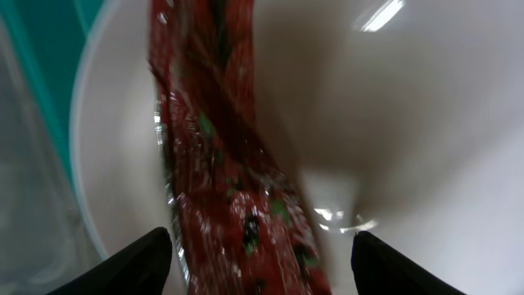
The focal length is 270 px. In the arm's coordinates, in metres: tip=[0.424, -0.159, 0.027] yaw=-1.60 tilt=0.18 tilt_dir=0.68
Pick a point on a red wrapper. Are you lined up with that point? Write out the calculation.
Red wrapper: pixel (237, 205)
Going straight down, the gripper lands at: (262, 227)
Gap right in the image ≈ -0.010 m
Gap up in the image ≈ 0.010 m
Image right, in the arm's axes = (cos(yaw), sin(yaw)) = (cos(-1.60), sin(-1.60)) = (-0.029, -1.000)
Image up, in the arm's axes = (-sin(yaw), cos(yaw)) = (1.000, -0.029)
Move = gap right × image right + gap up × image up = -0.010 × (-0.029, -1.000) + 0.010 × (1.000, -0.029) = (0.010, 0.010) m
New position = tip + move = (0.424, -0.159) + (0.010, 0.010) = (0.434, -0.149) m
Distance to move = √(0.010² + 0.010²) = 0.014 m
Lined up (within 0.02 m)? 0.014 < 0.02, so yes
